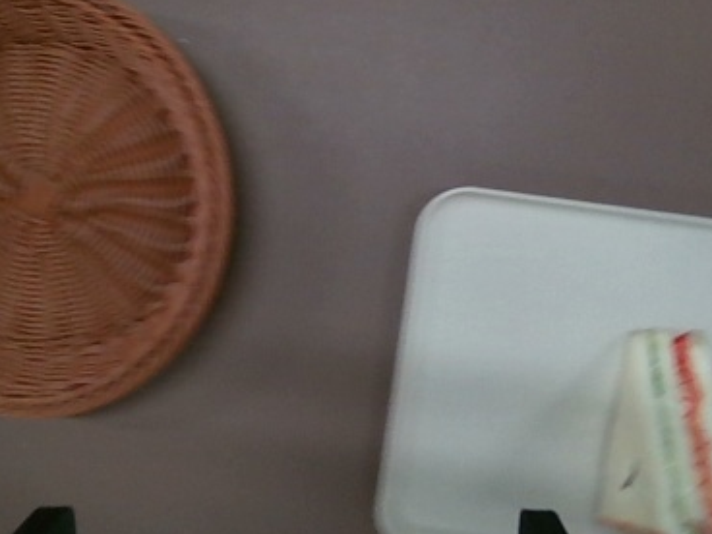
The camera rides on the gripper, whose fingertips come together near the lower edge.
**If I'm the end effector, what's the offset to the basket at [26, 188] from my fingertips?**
left: 22.2 cm; up: 5.3 cm; forward: 38.3 cm

